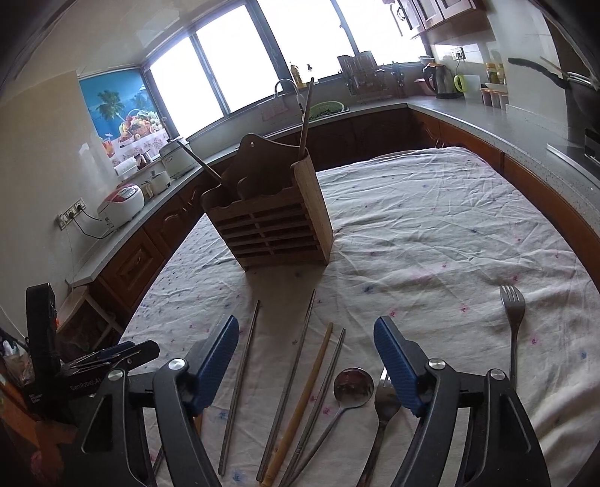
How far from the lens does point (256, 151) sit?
28.8 cm

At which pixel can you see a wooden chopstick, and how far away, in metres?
(300, 404), 0.178 metres

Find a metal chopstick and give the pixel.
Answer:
(240, 378)

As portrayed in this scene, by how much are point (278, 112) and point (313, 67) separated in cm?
52.3

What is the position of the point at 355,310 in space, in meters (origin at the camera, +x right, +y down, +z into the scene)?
(0.054, 0.057, 0.240)

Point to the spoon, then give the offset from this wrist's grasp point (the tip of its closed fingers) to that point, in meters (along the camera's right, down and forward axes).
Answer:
[352, 382], offset (0.037, 0.064, 0.034)

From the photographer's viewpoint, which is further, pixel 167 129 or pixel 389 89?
pixel 167 129

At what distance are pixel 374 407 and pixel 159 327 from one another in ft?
1.16

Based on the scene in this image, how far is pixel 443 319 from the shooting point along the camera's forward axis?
19.1 cm

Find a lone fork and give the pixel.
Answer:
(513,318)

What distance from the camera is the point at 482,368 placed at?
13.7 centimetres

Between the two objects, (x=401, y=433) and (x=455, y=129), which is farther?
(x=455, y=129)

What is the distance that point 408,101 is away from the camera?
1058 millimetres

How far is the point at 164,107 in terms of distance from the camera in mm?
1771

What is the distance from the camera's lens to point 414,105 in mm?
902

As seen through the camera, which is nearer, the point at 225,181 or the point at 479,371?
the point at 479,371

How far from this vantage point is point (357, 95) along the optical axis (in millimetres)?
1344

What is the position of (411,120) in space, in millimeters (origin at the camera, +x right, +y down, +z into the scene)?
(617, -793, 1060)

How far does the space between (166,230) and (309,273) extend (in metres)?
1.17

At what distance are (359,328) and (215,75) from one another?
2484 mm

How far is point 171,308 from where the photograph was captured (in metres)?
0.36

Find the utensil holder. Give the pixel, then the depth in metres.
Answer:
(272, 221), 0.286 metres
